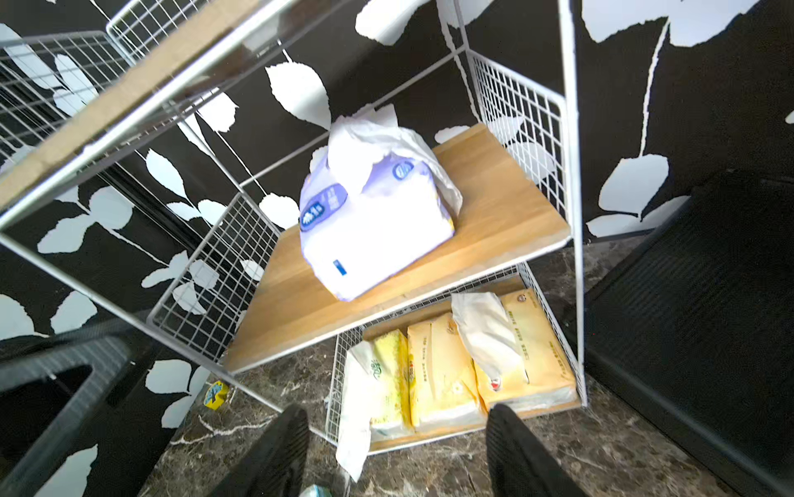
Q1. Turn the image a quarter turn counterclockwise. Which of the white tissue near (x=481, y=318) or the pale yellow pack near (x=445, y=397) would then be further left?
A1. the white tissue

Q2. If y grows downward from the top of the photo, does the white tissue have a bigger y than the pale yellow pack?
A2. no

